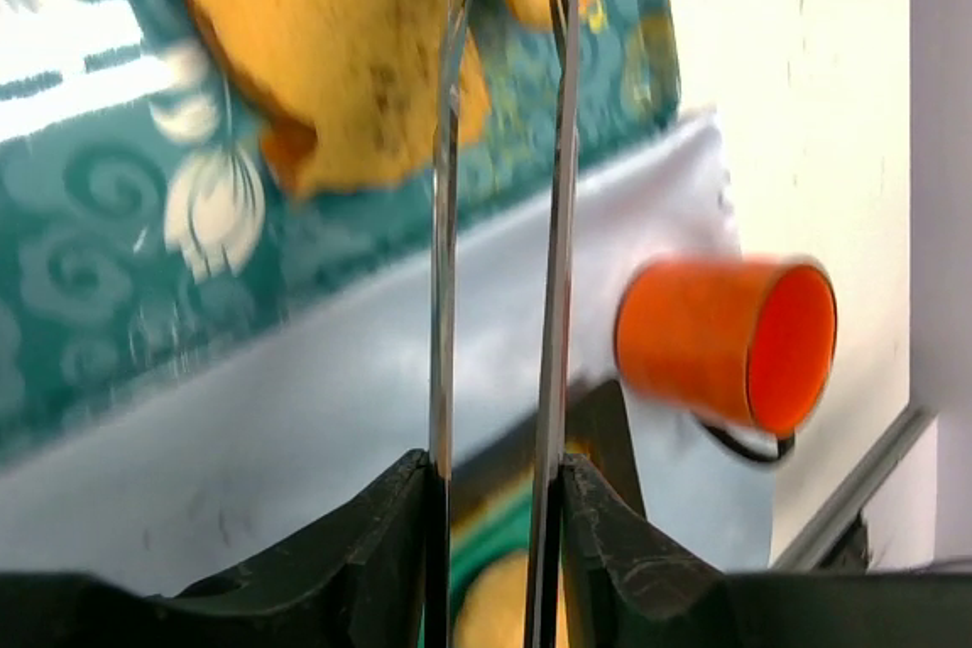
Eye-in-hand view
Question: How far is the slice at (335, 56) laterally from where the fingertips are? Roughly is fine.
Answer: Left 5 centimeters

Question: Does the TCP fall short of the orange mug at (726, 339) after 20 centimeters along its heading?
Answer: Nope

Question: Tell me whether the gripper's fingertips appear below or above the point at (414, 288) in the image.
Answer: Below

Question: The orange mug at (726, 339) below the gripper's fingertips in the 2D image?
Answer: Nope

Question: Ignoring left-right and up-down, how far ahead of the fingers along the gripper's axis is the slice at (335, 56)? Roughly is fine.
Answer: 13 centimeters

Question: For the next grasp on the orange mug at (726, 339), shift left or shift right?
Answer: Right

